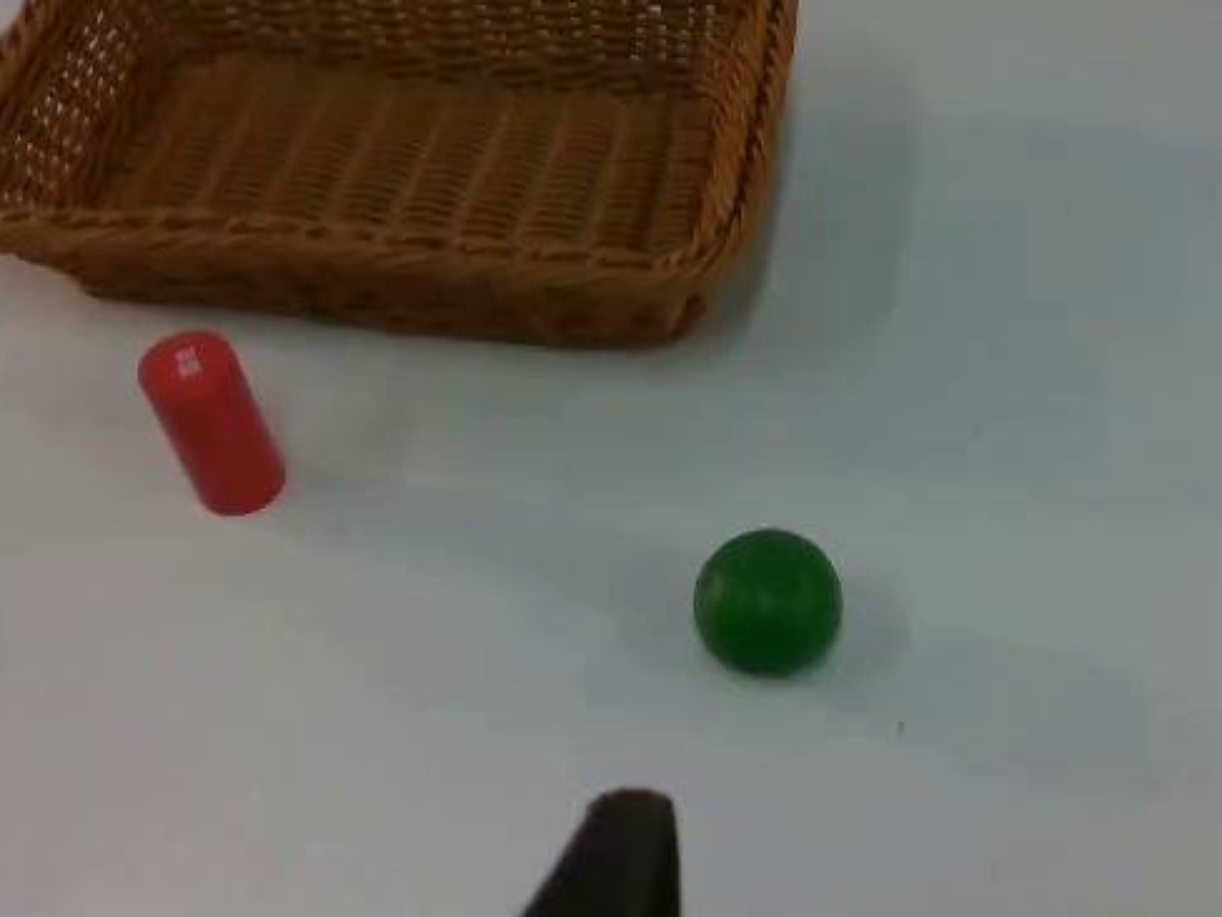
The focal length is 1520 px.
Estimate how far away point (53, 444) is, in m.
0.530
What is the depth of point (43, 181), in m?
0.593
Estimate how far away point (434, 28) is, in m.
0.637
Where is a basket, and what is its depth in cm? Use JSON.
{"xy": [399, 126], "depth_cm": 62.6}
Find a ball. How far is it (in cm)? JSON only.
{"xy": [770, 600], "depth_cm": 43.6}
